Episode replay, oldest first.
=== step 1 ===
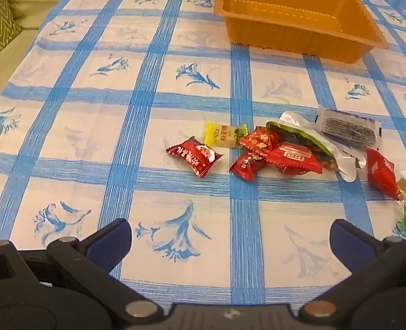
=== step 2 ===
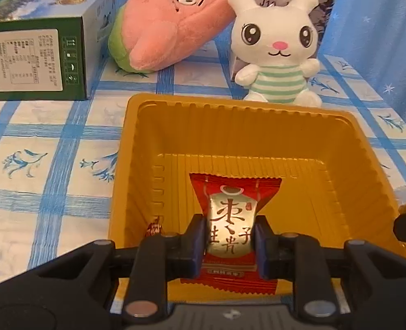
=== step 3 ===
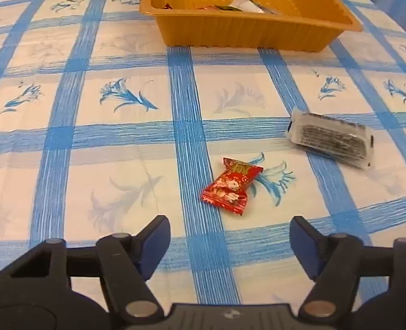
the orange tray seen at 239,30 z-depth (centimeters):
33.0
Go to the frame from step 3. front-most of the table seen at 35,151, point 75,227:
point 75,227
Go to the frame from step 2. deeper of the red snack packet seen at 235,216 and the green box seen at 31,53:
green box
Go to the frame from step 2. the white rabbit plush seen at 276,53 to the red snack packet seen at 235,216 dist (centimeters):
29.6
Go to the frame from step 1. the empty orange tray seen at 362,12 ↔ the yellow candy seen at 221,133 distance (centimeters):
37.2
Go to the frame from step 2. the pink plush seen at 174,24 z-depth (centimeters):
41.9
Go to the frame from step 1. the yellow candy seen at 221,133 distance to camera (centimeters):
32.0
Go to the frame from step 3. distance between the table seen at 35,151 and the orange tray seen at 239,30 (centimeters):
25.6
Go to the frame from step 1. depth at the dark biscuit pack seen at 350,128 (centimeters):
32.2
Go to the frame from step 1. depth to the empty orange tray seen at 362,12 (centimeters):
43.9
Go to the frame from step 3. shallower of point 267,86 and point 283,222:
point 283,222
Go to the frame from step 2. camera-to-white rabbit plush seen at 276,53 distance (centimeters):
37.4
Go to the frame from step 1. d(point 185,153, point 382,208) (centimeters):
21.8
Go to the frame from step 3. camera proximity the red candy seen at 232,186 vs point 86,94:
red candy seen at 232,186
